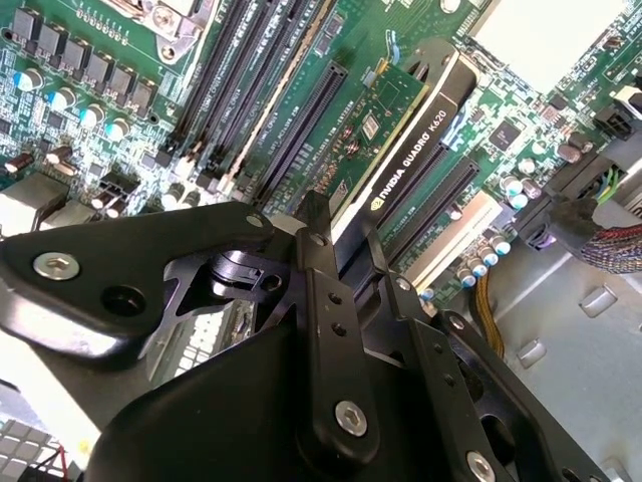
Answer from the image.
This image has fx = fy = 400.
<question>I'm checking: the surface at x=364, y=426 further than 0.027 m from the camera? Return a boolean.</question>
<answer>True</answer>
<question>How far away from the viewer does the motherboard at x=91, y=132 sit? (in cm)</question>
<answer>Along the camera's viewing axis, the motherboard at x=91, y=132 is 19.4 cm out.</answer>
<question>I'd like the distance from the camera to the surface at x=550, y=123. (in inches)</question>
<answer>The surface at x=550, y=123 has a depth from the camera of 7.5 in.</answer>
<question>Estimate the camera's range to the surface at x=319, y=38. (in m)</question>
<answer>The distance between the lens and the surface at x=319, y=38 is 0.172 m.</answer>
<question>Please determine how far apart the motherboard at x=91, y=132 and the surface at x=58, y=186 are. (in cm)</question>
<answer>The actual distance between the motherboard at x=91, y=132 and the surface at x=58, y=186 is close to 3.6 cm.</answer>
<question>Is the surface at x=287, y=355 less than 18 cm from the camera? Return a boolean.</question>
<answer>True</answer>
